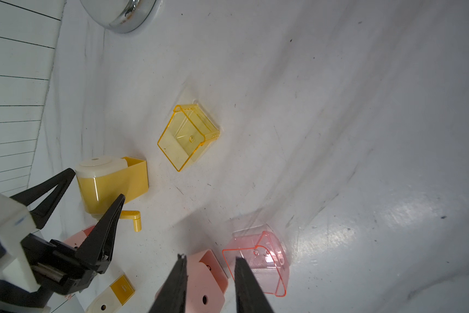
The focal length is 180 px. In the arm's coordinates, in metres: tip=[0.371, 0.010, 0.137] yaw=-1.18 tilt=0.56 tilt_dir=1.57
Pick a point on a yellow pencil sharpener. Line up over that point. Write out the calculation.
Yellow pencil sharpener: at (108, 176)
Going straight down, the gripper lands at: (270, 188)
Error right in the image ≈ -0.189 m
Error up in the image ≈ -0.003 m
Image right, in the arm's axes = (cos(yaw), sin(yaw)) = (cos(-1.18), sin(-1.18)) = (0.381, -0.925)
Image up, in the arm's axes = (-sin(yaw), cos(yaw)) = (0.925, 0.381)
Move = error right × image right + error up × image up = -0.189 × (0.381, -0.925) + (-0.003) × (0.925, 0.381) = (-0.075, 0.174) m
New position = tip + move = (0.371, 0.010) + (-0.075, 0.174) = (0.296, 0.184) m
Length of the move = √((-0.075)² + 0.174²) = 0.189 m
Lined up before moving (within 0.02 m)? 0.189 ≥ 0.02, so no
